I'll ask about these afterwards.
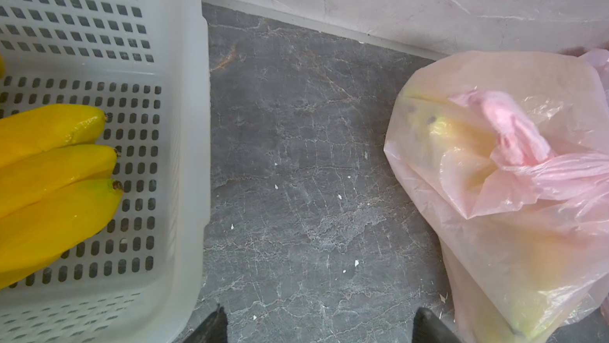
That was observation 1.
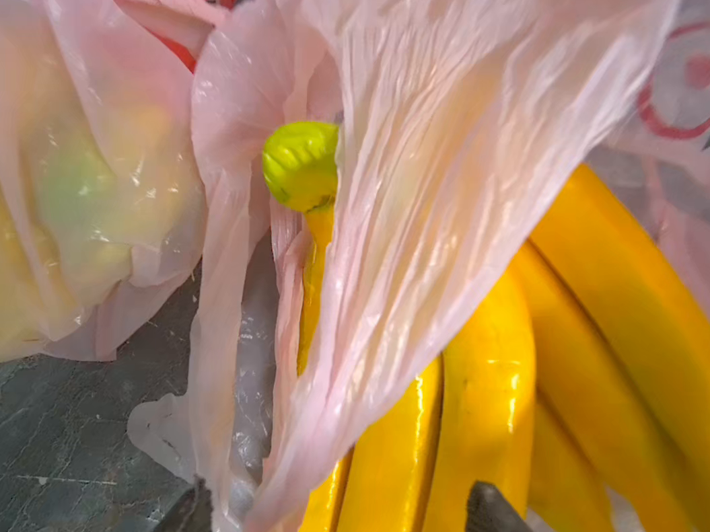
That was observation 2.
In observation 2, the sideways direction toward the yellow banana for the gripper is right.
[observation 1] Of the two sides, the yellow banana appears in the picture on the left.
